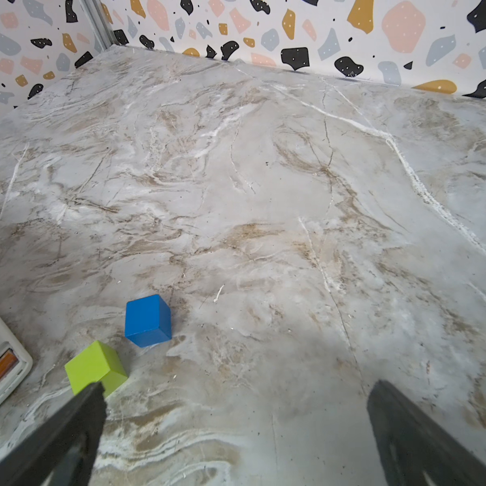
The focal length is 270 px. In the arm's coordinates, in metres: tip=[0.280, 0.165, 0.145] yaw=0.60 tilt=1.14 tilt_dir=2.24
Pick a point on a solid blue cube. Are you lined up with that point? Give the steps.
Solid blue cube: at (148, 314)
Where the gripper would land if lowered straight down: (262, 435)
Error right in the image ≈ -0.088 m
Error up in the image ≈ 0.078 m
Image right, in the arm's axes = (cos(yaw), sin(yaw)) = (cos(0.60), sin(0.60)) = (0.825, 0.565)
Image up, in the arm's axes = (-sin(yaw), cos(yaw)) = (-0.565, 0.825)
Move = error right · image right + error up · image up = -0.088 · (0.825, 0.565) + 0.078 · (-0.565, 0.825) = (-0.117, 0.015) m
Target = tip + move = (0.280, 0.165) + (-0.117, 0.015) = (0.163, 0.180) m
Distance to move = √((-0.117)² + 0.015²) = 0.118 m
Lined up (within 0.02 m)? 0.118 ≥ 0.02, so no
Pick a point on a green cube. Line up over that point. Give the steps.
Green cube: at (94, 365)
Where the gripper would land if lowered straight down: (262, 435)
Error right in the image ≈ -0.125 m
Error up in the image ≈ 0.042 m
Image right, in the arm's axes = (cos(yaw), sin(yaw)) = (cos(0.60), sin(0.60)) = (0.825, 0.565)
Image up, in the arm's axes = (-sin(yaw), cos(yaw)) = (-0.565, 0.825)
Move = error right · image right + error up · image up = -0.125 · (0.825, 0.565) + 0.042 · (-0.565, 0.825) = (-0.127, -0.036) m
Target = tip + move = (0.280, 0.165) + (-0.127, -0.036) = (0.153, 0.129) m
Distance to move = √((-0.127)² + (-0.036)²) = 0.132 m
Lined up before the move (within 0.02 m)? 0.132 ≥ 0.02, so no
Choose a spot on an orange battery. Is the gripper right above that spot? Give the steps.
Orange battery: at (8, 360)
Where the gripper would land if lowered straight down: (262, 435)
Error right in the image ≈ -0.220 m
Error up in the image ≈ 0.055 m
Image right, in the arm's axes = (cos(yaw), sin(yaw)) = (cos(0.60), sin(0.60)) = (0.825, 0.565)
Image up, in the arm's axes = (-sin(yaw), cos(yaw)) = (-0.565, 0.825)
Move = error right · image right + error up · image up = -0.220 · (0.825, 0.565) + 0.055 · (-0.565, 0.825) = (-0.213, -0.079) m
Target = tip + move = (0.280, 0.165) + (-0.213, -0.079) = (0.067, 0.086) m
Distance to move = √((-0.213)² + (-0.079)²) = 0.227 m
Lined up (within 0.02 m)? 0.227 ≥ 0.02, so no
